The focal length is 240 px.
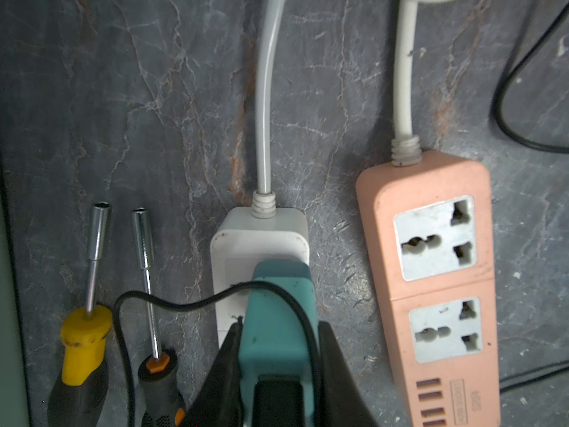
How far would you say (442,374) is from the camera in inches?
5.28

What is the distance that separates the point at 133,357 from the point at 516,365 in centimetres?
27.3

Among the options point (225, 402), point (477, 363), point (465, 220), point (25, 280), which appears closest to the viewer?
point (225, 402)

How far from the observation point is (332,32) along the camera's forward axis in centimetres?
11.2

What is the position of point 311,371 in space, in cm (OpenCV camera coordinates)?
(0.8, 4.6, 7.5)

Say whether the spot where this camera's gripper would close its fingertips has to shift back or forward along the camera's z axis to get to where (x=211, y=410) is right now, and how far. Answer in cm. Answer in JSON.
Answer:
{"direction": "back", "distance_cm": 3.8}

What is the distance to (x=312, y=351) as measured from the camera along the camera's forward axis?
78 mm

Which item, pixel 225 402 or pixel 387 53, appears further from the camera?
pixel 387 53

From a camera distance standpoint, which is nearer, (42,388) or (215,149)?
(215,149)

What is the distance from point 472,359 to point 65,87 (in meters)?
0.256

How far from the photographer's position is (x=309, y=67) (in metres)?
0.116

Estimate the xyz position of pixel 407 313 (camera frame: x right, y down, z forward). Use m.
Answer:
(0.062, 0.047, 0.123)

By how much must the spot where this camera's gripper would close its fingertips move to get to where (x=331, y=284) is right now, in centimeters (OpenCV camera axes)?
(3.1, -0.6, 5.7)

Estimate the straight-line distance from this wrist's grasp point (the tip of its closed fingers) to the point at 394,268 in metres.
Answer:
0.062

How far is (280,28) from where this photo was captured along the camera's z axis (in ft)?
0.367

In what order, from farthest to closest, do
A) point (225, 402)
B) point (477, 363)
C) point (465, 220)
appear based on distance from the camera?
point (477, 363)
point (465, 220)
point (225, 402)

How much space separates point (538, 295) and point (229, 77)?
218mm

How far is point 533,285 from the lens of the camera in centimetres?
14.9

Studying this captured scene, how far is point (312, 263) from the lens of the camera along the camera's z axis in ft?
0.489

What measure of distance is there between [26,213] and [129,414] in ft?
0.528

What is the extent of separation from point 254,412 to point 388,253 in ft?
0.264

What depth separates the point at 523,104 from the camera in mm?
118

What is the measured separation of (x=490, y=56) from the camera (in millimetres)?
112

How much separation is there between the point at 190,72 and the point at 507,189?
7.02 inches

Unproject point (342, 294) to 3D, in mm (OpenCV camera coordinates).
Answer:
(37, 48, 155)

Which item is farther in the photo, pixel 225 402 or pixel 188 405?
pixel 188 405

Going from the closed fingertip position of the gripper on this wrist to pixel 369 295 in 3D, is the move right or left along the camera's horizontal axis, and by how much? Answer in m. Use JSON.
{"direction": "right", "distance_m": 0.056}
